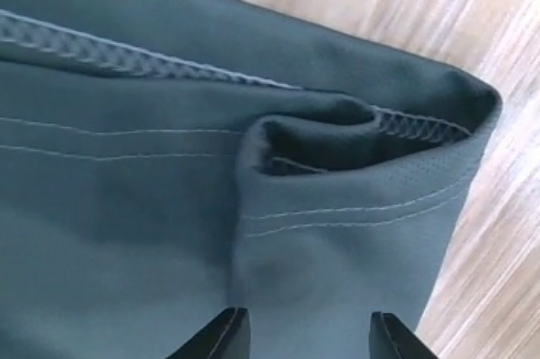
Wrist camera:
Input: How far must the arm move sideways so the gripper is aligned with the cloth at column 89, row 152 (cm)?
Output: left by 4.9 cm
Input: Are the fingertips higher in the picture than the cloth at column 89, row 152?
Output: no
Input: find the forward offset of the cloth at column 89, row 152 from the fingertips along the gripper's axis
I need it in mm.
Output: about 23 mm
